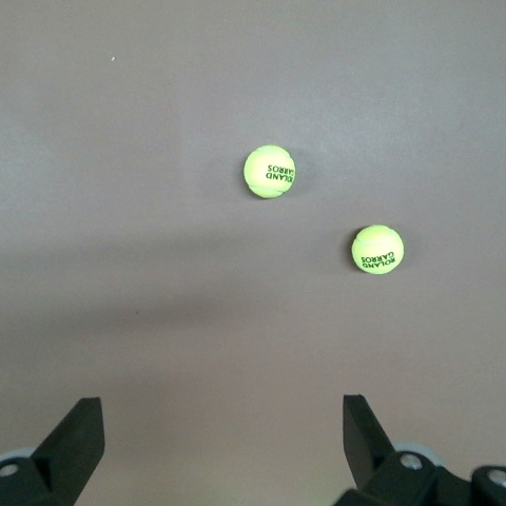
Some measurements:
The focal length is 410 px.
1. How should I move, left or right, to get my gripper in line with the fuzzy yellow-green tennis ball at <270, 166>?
right
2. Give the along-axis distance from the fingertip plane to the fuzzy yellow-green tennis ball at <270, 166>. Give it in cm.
36.8 centimetres
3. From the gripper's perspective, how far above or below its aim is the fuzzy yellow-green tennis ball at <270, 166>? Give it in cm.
up 13.0 centimetres
